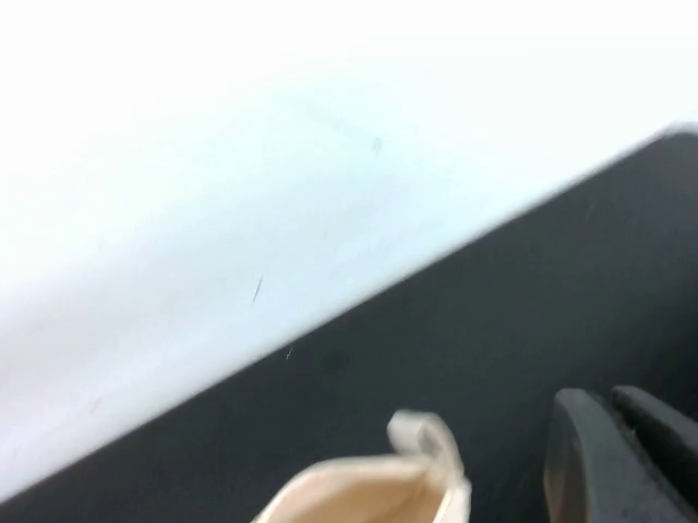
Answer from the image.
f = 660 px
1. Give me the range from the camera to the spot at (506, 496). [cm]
55.1 cm
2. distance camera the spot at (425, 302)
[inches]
26.6 in
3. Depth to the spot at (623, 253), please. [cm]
75.6 cm
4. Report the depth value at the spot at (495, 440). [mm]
583 mm
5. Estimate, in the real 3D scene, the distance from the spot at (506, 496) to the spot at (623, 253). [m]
0.344 m
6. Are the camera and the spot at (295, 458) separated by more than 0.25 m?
yes
